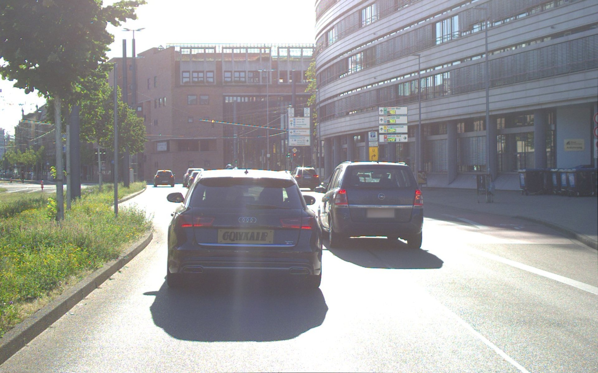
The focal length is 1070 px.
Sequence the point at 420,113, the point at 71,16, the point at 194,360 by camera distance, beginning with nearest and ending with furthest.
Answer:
the point at 194,360, the point at 71,16, the point at 420,113

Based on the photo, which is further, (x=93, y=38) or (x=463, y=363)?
(x=93, y=38)

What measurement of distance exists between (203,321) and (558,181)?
44.0m

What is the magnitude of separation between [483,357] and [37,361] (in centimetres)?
365

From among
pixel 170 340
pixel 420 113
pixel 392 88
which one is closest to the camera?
pixel 170 340

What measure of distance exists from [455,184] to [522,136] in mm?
5361

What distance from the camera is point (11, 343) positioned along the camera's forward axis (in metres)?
8.59

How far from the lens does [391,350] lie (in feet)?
30.5

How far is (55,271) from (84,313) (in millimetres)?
1421

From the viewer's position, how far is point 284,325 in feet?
34.7

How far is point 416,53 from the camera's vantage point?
72.5 metres

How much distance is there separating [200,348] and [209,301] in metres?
3.00

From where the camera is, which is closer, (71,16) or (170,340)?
(170,340)

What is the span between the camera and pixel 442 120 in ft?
222

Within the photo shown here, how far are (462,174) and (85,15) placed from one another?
50082 mm

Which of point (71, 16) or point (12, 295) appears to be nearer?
point (12, 295)

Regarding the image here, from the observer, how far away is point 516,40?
56467 mm

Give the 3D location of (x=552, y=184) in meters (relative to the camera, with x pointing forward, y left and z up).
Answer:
(52.75, -12.61, -0.09)

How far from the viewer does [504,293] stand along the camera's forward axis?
1326 centimetres

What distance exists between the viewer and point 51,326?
9.67 m

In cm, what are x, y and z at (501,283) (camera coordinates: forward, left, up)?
(1463, -281, -137)

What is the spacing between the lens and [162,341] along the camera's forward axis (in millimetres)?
9499

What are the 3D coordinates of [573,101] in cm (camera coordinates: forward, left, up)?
(5044, -1308, 384)
